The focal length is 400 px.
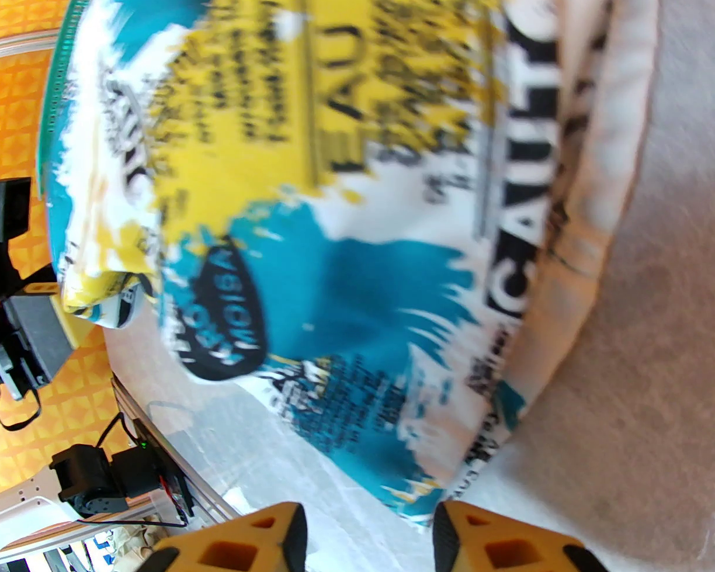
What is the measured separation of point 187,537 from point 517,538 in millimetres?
68

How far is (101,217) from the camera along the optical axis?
0.115 m

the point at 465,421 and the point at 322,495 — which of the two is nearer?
the point at 465,421

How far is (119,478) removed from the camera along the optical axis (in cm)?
35.8

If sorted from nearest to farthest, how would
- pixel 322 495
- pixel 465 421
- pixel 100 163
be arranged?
pixel 465 421 → pixel 100 163 → pixel 322 495

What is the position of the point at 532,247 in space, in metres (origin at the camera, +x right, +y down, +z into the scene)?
(0.030, -0.007, 0.063)

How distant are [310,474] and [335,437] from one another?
7.1 centimetres

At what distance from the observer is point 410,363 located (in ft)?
0.274

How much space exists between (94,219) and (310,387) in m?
0.100

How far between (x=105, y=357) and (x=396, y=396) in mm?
701

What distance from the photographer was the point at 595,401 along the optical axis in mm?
74

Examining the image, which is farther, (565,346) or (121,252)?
(121,252)

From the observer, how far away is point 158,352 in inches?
11.59

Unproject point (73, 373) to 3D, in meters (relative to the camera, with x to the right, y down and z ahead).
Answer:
(-0.516, 0.148, 0.550)

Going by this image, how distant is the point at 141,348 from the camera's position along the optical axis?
339 millimetres

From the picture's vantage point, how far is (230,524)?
0.068 metres

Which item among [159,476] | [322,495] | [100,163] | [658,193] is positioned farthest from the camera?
[159,476]

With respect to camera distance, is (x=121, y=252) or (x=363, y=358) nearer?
(x=363, y=358)

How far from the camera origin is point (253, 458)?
0.640ft

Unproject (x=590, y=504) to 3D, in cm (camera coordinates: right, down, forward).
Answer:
(6.0, 5.5, 7.4)

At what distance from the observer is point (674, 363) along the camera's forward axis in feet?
0.197

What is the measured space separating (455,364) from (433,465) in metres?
0.032

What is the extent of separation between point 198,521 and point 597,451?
0.433 meters
